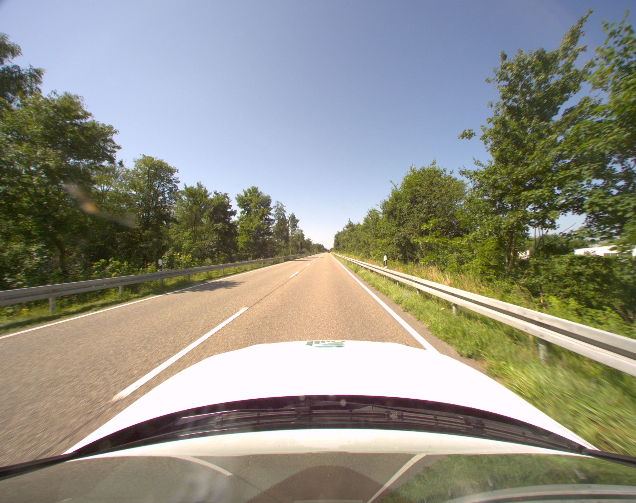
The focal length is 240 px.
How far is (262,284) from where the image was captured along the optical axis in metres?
11.3

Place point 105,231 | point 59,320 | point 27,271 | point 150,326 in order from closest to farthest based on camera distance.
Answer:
point 150,326
point 59,320
point 105,231
point 27,271

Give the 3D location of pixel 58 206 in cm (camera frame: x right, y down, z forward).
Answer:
(-994, -162, 896)

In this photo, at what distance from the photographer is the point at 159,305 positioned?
7005mm

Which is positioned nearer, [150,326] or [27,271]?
[150,326]

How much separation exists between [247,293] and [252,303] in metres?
1.79

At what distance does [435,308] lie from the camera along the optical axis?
4.98 metres

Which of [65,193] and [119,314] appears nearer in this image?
[119,314]

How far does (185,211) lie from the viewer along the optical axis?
30002 mm

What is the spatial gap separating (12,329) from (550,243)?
14.9 metres

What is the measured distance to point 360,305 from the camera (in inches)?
261

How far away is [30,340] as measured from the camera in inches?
168

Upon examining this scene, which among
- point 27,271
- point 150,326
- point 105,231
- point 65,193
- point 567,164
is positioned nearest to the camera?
point 150,326

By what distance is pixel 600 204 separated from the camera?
247 inches

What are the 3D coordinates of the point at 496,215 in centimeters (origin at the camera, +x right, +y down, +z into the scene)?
(589, -116, 805)

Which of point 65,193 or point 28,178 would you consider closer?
point 28,178

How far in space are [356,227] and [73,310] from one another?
172 feet

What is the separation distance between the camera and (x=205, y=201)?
29.1 metres

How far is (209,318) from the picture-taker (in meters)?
5.56

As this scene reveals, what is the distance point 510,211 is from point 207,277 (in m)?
14.6

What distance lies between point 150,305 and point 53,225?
20.6 ft

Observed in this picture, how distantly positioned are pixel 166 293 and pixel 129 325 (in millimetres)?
4251

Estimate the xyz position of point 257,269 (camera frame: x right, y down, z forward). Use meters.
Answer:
(-5.80, 1.70, 21.14)
